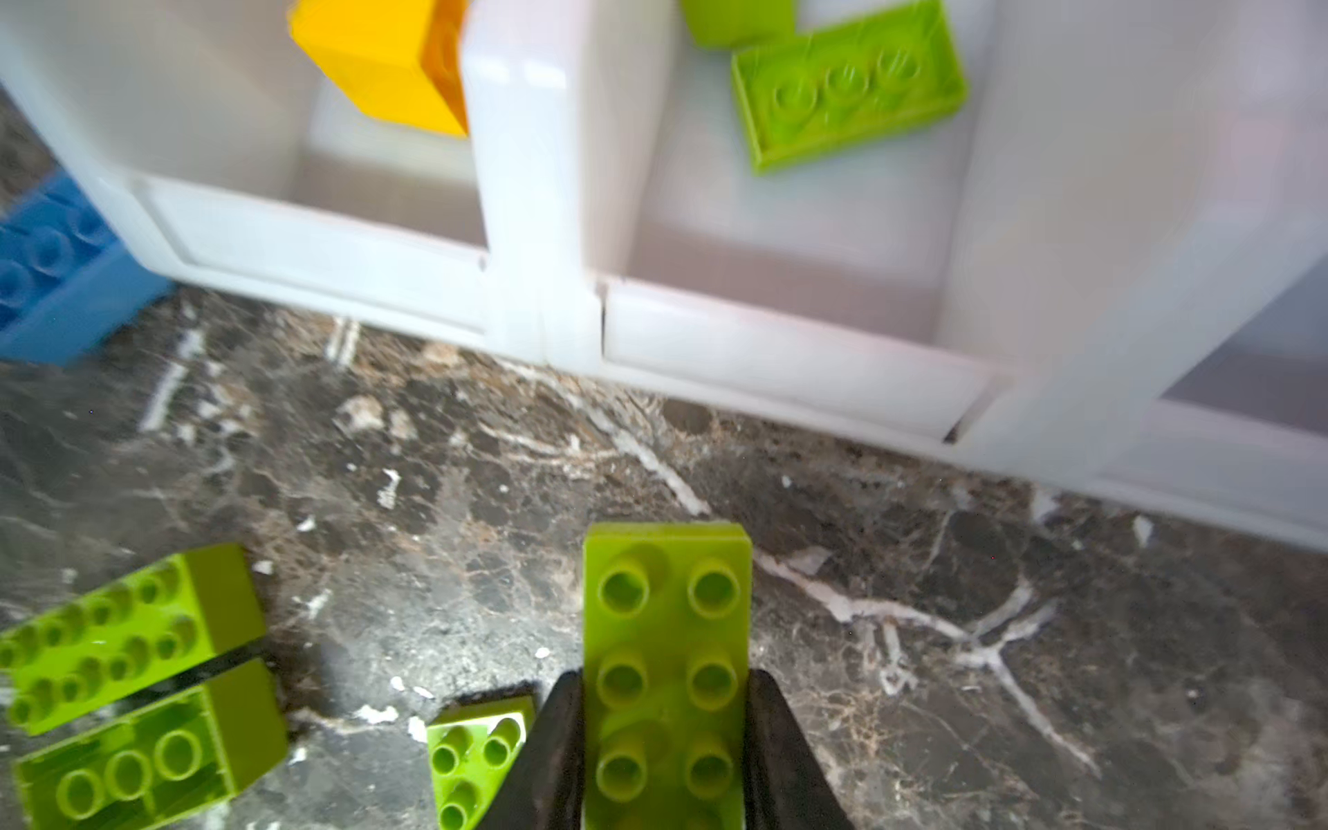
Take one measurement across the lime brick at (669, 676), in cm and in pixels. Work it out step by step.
True span ~ 2.9 cm
Edges: (584, 675), (746, 677)
Apparent span = sqrt((746 - 584)**2 + (677 - 675)**2) = 162 px
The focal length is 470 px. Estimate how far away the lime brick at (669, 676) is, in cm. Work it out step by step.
Distance from the camera = focal length * true span / apparent span = 470 * 2.9 / 162 = 8.4 cm
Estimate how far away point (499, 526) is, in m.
0.16
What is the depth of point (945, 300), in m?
0.14
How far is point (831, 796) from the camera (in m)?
0.06
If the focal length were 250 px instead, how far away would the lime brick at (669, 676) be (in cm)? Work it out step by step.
Distance from the camera = focal length * true span / apparent span = 250 * 2.9 / 162 = 4.5 cm
